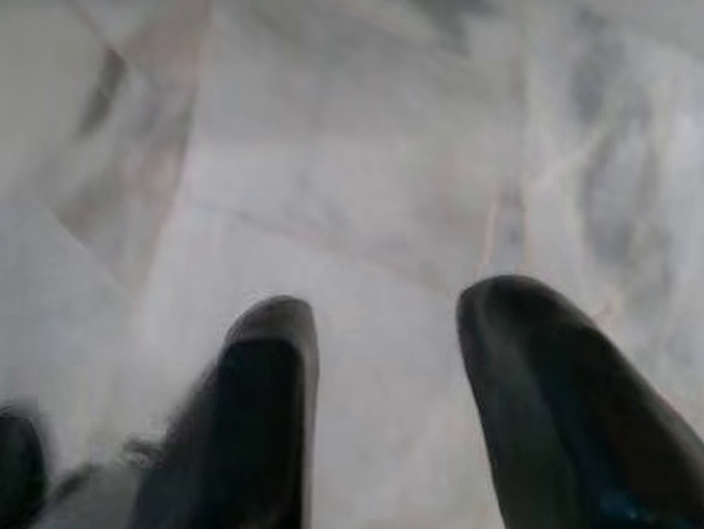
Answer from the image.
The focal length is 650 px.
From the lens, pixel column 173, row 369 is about 648 millimetres away.
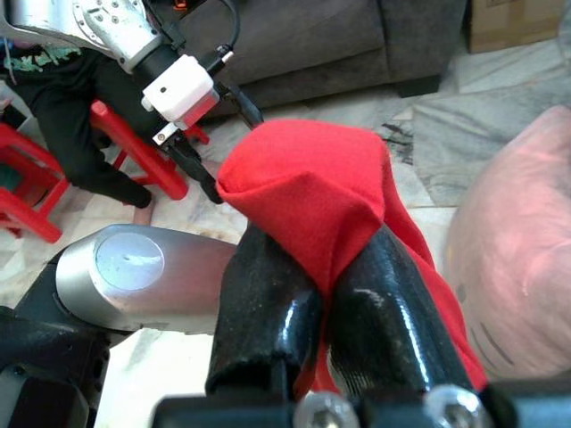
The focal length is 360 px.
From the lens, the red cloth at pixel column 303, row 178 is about 56 millimetres away.
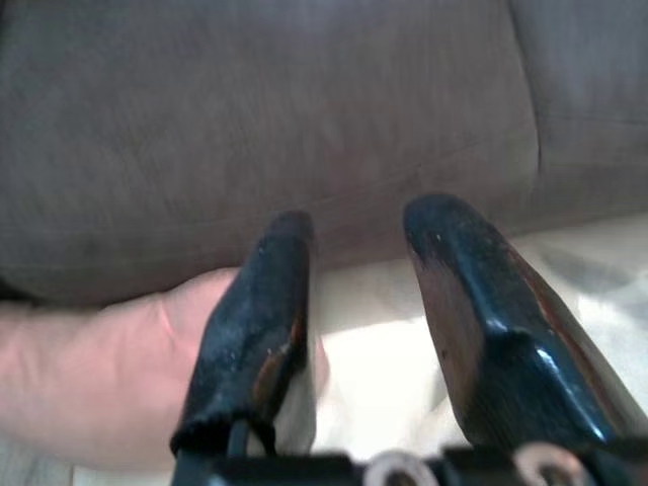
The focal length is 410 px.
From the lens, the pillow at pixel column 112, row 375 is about 416 millimetres away.
